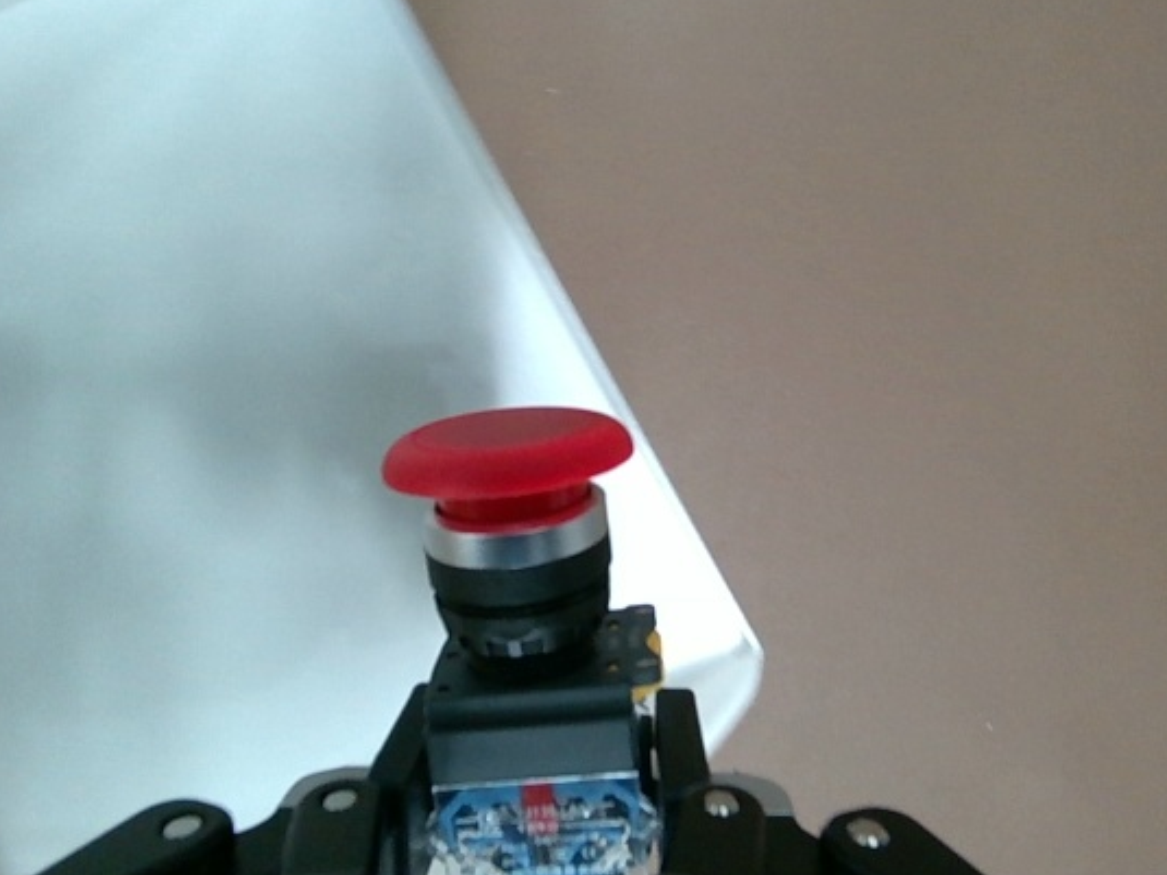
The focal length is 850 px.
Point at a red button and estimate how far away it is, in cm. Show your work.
Position in the image: (507, 454)
Endpoints: (382, 470), (607, 470)
Apparent size = 607 - 382 = 225 px
Actual size: about 3.6 cm
Depth = focal length * actual size / apparent size = 850 * 3.6 / 225 = 13.6 cm
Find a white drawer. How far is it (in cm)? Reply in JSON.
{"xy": [175, 339], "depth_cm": 30.4}
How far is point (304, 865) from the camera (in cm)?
10.2
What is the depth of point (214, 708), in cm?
30.8
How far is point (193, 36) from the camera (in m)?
0.306
